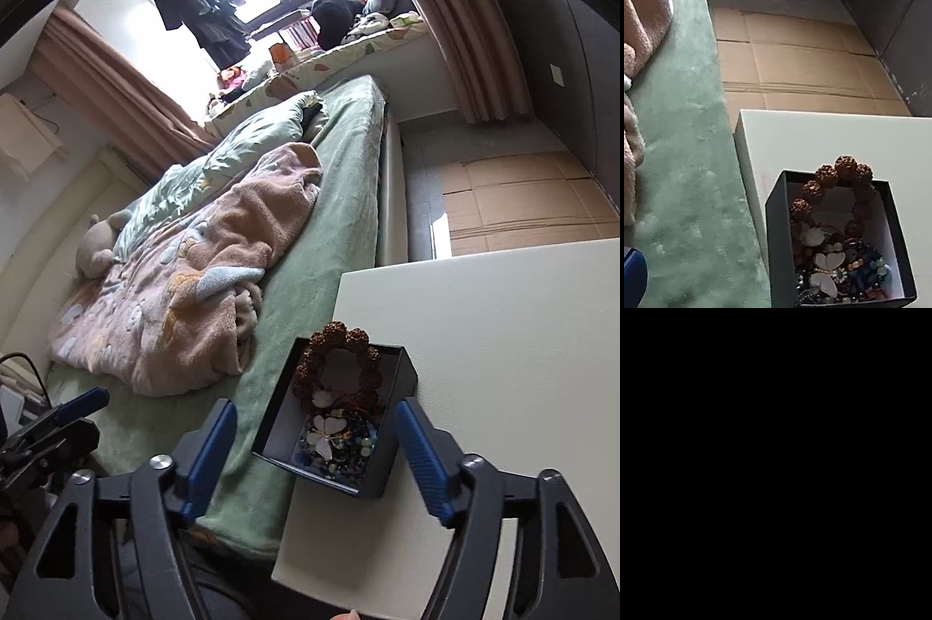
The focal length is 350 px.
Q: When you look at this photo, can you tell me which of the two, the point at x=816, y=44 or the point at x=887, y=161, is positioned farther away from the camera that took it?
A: The point at x=816, y=44
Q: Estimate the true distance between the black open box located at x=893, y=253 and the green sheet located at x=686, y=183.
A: 20.0 cm
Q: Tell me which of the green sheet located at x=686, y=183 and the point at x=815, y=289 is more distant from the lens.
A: The green sheet located at x=686, y=183
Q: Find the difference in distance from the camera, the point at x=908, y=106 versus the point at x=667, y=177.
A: 95.1 cm
